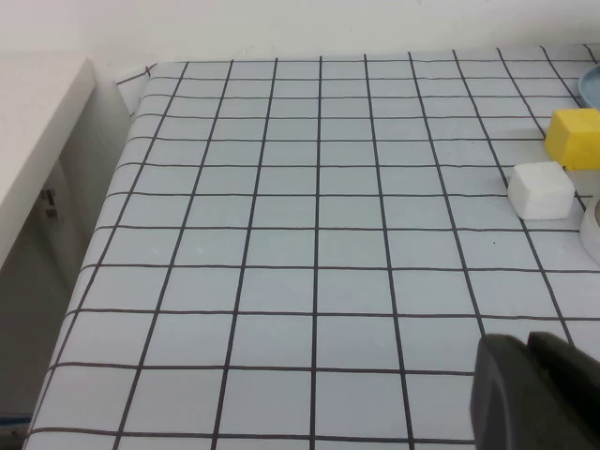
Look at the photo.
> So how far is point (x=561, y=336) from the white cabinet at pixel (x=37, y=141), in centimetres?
around 43.0 cm
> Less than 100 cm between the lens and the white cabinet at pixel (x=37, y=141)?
yep
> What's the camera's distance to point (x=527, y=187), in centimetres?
around 39.0 cm
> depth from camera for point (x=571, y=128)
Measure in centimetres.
around 43.4 cm
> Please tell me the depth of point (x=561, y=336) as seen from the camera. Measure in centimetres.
around 32.4 cm
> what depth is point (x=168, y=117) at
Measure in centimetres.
around 52.6 cm
